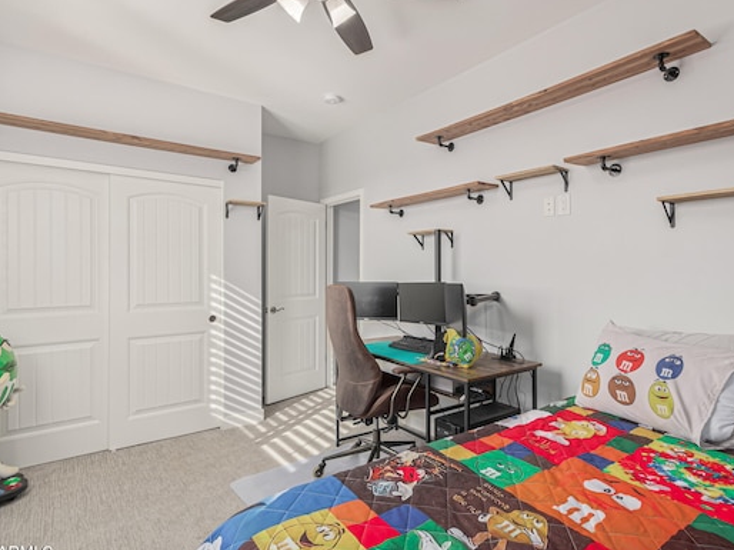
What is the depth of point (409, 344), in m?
3.229
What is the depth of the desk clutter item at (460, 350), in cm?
254.4
